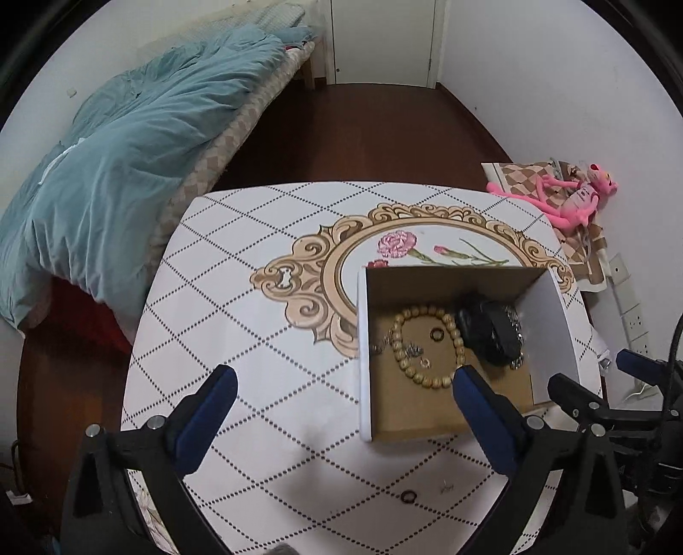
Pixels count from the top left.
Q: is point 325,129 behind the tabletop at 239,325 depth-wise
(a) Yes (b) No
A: a
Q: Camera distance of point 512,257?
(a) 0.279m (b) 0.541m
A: a
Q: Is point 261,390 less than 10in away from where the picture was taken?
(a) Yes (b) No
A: a
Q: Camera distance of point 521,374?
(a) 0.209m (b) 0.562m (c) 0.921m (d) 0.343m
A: a
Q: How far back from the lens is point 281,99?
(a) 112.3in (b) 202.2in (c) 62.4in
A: c
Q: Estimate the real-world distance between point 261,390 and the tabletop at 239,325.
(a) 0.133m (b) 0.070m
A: b
